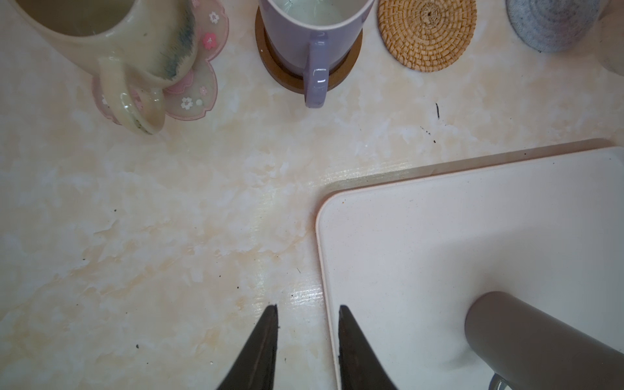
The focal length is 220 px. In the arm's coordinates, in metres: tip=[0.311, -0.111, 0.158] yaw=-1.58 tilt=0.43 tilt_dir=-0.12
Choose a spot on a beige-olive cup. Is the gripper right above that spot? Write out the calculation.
Beige-olive cup: at (131, 41)
Spot straight below the gripper: (297, 234)
Error right in the image: about -0.110 m
Error up in the image: about 0.141 m
Image right, in the arm's axes = (cos(yaw), sin(yaw)) = (cos(-1.58), sin(-1.58)) = (-0.009, -1.000)
Image up, in the arm's axes = (-sin(yaw), cos(yaw)) = (1.000, -0.009)
Move = error right * image right + error up * image up = -0.110 * (-0.009, -1.000) + 0.141 * (1.000, -0.009) = (0.142, 0.109) m
Target = tip + move = (0.311, -0.111) + (0.142, 0.109) = (0.453, -0.002) m
Distance to move = sqrt(0.142^2 + 0.109^2) = 0.179 m
Lined up (within 0.02 m)? 0.179 >= 0.02, so no
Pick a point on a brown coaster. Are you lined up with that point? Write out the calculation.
Brown coaster: at (427, 29)
Spot straight below the gripper: (297, 234)
Error right in the image: about 0.140 m
Error up in the image: about 0.207 m
Image right, in the arm's axes = (cos(yaw), sin(yaw)) = (cos(-1.58), sin(-1.58)) = (-0.009, -1.000)
Image up, in the arm's axes = (-sin(yaw), cos(yaw)) = (1.000, -0.009)
Move = error right * image right + error up * image up = 0.140 * (-0.009, -1.000) + 0.207 * (1.000, -0.009) = (0.206, -0.142) m
Target = tip + move = (0.311, -0.111) + (0.206, -0.142) = (0.517, -0.253) m
Distance to move = sqrt(0.206^2 + (-0.142)^2) = 0.250 m
Lined up (within 0.02 m)? 0.250 >= 0.02, so no
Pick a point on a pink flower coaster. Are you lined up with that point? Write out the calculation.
Pink flower coaster: at (191, 95)
Spot straight below the gripper: (297, 234)
Error right in the image: about -0.109 m
Error up in the image: about 0.138 m
Image right, in the arm's axes = (cos(yaw), sin(yaw)) = (cos(-1.58), sin(-1.58)) = (-0.009, -1.000)
Image up, in the arm's axes = (-sin(yaw), cos(yaw)) = (1.000, -0.009)
Move = error right * image right + error up * image up = -0.109 * (-0.009, -1.000) + 0.138 * (1.000, -0.009) = (0.139, 0.108) m
Target = tip + move = (0.311, -0.111) + (0.139, 0.108) = (0.450, -0.003) m
Distance to move = sqrt(0.139^2 + 0.108^2) = 0.176 m
Lined up (within 0.02 m)? 0.176 >= 0.02, so no
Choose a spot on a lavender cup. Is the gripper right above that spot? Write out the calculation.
Lavender cup: at (313, 29)
Spot straight below the gripper: (297, 234)
Error right in the image: about 0.008 m
Error up in the image: about 0.147 m
Image right, in the arm's axes = (cos(yaw), sin(yaw)) = (cos(-1.58), sin(-1.58)) = (-0.009, -1.000)
Image up, in the arm's axes = (-sin(yaw), cos(yaw)) = (1.000, -0.009)
Move = error right * image right + error up * image up = 0.008 * (-0.009, -1.000) + 0.147 * (1.000, -0.009) = (0.147, -0.009) m
Target = tip + move = (0.311, -0.111) + (0.147, -0.009) = (0.458, -0.120) m
Distance to move = sqrt(0.147^2 + (-0.009)^2) = 0.147 m
Lined up (within 0.02 m)? 0.147 >= 0.02, so no
